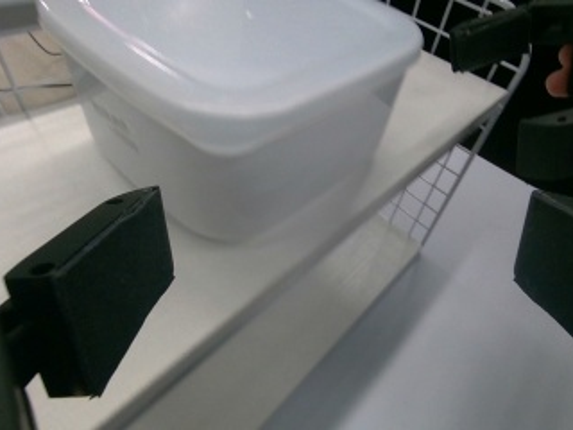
The surface at <471, 217> lies at a distance from the surface at <160, 253> of about 0.460 meters.
Seen from the camera, the surface at <471, 217> lies at a depth of 0.467 meters.
The distance from the camera to the surface at <477, 395> exceeds that to the surface at <246, 307> by 0.182 meters.
Measured in 3D, the distance from the surface at <419, 395> to the surface at <495, 169> is 0.362 meters.
The surface at <555, 330> and the surface at <495, 169> differ in depth, and the closer of them is the surface at <555, 330>.
